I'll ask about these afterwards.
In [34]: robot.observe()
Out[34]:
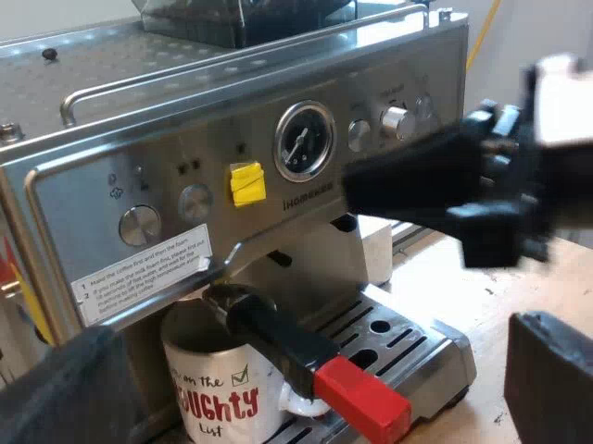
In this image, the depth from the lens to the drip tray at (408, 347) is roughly 48.5 centimeters.
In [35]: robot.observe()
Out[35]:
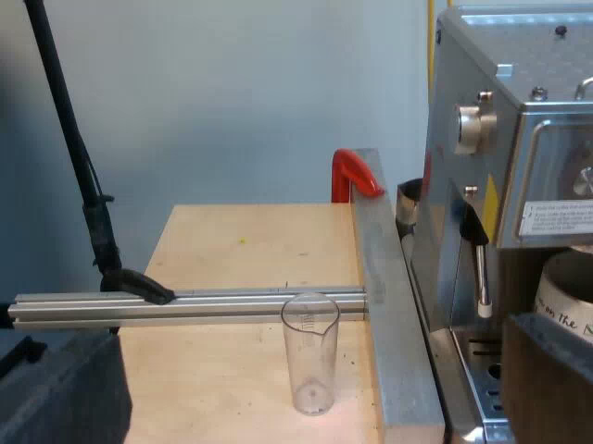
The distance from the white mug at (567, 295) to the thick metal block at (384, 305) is 18.6 centimeters.
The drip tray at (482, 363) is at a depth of 50.1 centimeters.
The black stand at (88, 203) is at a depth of 97.0 centimeters.
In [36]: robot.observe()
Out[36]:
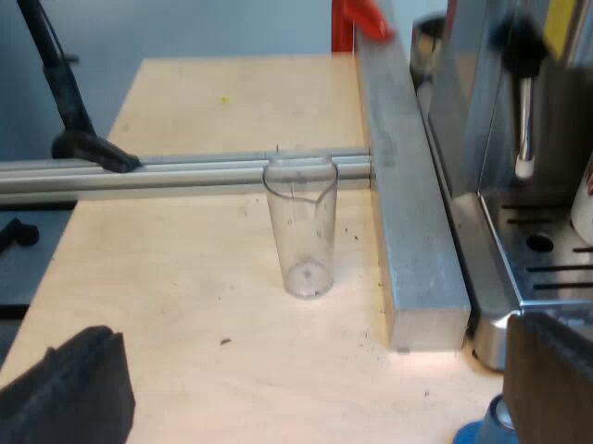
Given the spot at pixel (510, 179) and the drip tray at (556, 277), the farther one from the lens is the spot at pixel (510, 179).
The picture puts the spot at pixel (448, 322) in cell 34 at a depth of 60.0 centimeters.
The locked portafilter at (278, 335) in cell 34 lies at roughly 29.2 centimeters from the camera.
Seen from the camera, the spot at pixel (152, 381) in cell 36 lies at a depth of 39.1 centimeters.
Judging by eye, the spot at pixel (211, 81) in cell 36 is 67.9 centimeters from the camera.
